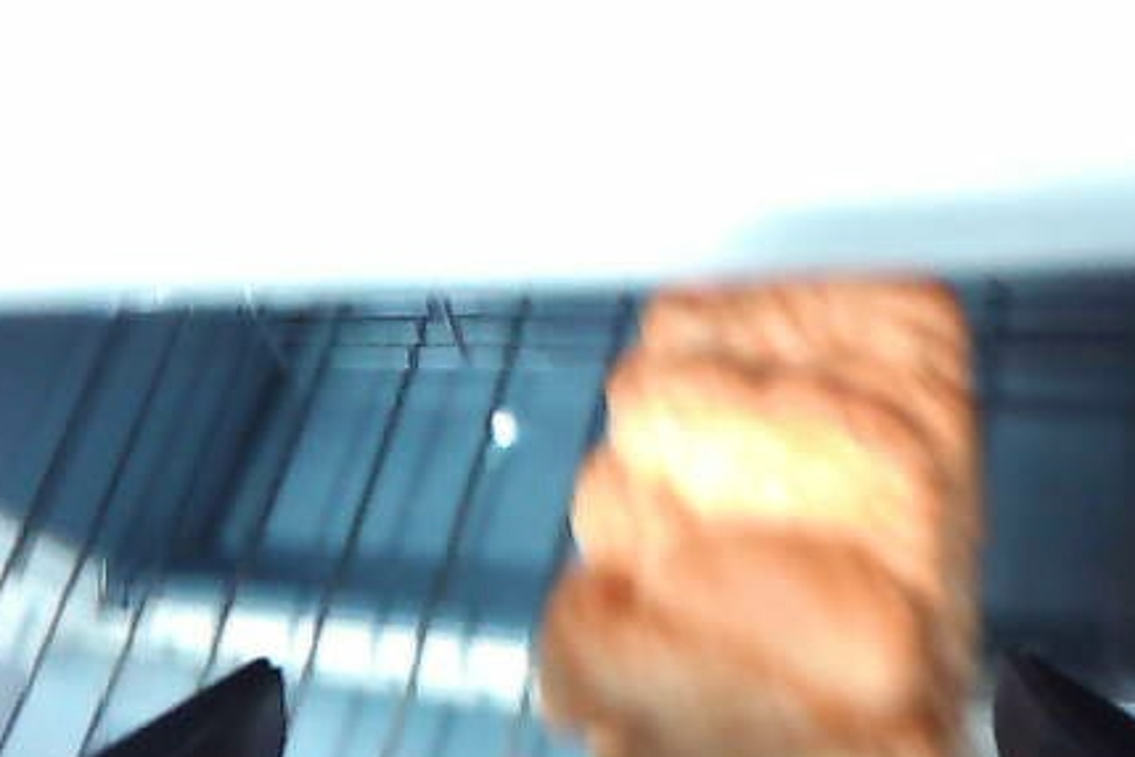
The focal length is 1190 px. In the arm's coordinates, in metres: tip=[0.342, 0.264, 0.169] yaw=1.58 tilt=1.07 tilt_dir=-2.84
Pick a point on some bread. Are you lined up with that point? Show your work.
Bread: pixel (763, 649)
Where the gripper would land, going straight down: (719, 751)
Error right in the image ~ 0.006 m
Error up in the image ~ 0.011 m
Image right, in the arm's axes = (cos(yaw), sin(yaw)) = (cos(1.58), sin(1.58)) = (-0.009, 1.000)
Image up, in the arm's axes = (-sin(yaw), cos(yaw)) = (-1.000, -0.009)
Move = error right * image right + error up * image up = 0.006 * (-0.009, 1.000) + 0.011 * (-1.000, -0.009) = (-0.011, 0.006) m
Target = tip + move = (0.342, 0.264) + (-0.011, 0.006) = (0.331, 0.270) m
Distance to move = sqrt((-0.011)**2 + 0.006**2) = 0.013 m
Lined up (within 0.02 m)? 0.013 < 0.02, so yes
